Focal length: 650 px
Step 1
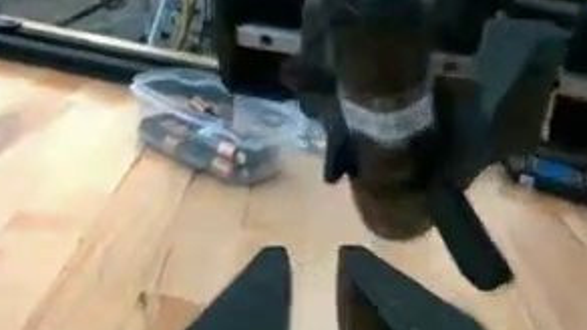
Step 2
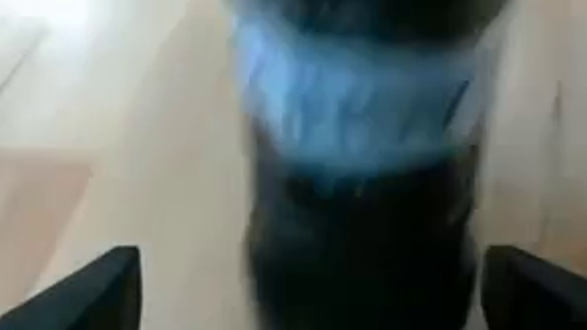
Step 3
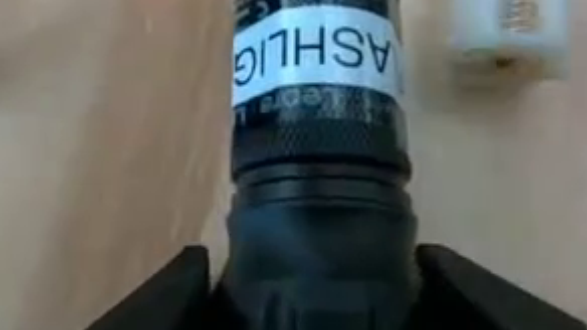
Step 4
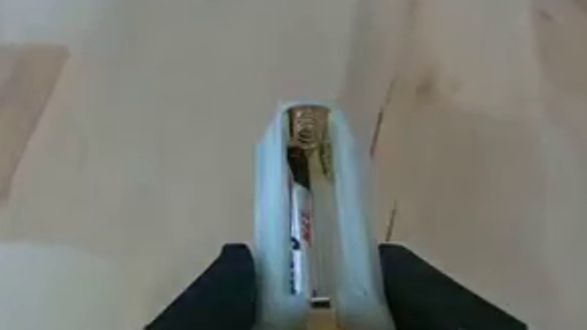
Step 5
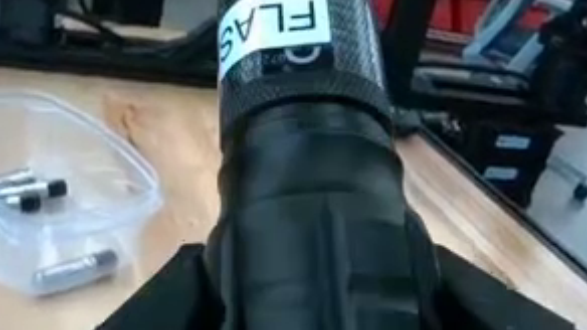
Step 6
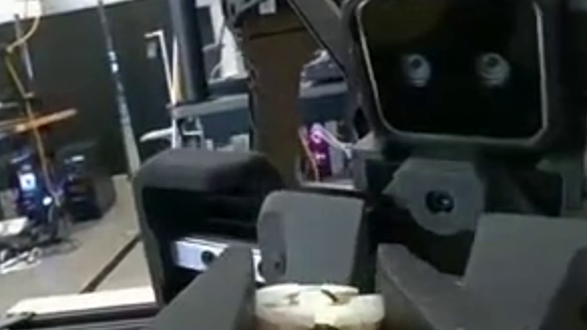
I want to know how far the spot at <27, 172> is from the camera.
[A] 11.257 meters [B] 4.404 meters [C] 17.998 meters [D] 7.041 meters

B

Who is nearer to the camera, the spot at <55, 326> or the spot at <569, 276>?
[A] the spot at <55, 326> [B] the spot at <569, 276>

B

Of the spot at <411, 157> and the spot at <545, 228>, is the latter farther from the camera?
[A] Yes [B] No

B

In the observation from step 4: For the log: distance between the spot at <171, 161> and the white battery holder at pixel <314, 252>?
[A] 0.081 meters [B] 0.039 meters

A

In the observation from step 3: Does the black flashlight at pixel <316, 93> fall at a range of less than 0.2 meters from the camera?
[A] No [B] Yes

B

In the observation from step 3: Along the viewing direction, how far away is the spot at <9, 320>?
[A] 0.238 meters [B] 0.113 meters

B

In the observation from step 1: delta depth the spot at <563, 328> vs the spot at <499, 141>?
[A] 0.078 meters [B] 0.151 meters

B

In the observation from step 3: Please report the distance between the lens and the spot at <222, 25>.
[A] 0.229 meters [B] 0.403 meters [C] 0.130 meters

C

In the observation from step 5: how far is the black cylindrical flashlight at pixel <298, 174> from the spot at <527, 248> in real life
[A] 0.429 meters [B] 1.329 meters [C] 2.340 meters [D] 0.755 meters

A

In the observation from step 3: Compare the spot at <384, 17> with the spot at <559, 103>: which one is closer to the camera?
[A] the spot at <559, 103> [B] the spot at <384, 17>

B

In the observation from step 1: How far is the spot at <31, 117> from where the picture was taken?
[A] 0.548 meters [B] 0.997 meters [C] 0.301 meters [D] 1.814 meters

A

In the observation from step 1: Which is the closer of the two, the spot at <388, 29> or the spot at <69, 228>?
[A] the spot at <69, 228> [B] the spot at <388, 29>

B

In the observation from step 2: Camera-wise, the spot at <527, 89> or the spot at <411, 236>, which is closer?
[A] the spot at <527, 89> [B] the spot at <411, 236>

B

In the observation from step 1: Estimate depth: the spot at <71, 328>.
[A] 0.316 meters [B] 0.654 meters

A

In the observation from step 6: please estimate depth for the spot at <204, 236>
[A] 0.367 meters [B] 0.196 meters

B

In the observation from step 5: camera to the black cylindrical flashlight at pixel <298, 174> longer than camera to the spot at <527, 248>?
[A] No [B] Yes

A

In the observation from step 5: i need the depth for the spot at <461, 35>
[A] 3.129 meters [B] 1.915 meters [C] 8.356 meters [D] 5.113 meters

A

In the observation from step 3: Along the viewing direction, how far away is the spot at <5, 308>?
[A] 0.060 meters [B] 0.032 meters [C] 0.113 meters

C

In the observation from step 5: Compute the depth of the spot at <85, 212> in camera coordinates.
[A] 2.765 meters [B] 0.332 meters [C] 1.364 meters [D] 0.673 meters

B

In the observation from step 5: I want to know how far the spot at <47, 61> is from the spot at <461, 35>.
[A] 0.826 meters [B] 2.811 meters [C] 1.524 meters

B

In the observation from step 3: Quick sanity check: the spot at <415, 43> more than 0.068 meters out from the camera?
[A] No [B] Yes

B

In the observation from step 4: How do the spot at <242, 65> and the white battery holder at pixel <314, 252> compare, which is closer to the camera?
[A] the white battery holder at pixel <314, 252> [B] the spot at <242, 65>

A

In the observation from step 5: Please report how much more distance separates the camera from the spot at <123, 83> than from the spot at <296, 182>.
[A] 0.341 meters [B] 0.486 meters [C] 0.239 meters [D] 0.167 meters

B

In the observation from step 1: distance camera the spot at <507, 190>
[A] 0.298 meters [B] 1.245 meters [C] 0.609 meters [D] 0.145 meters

C

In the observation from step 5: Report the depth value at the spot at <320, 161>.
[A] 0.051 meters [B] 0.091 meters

B

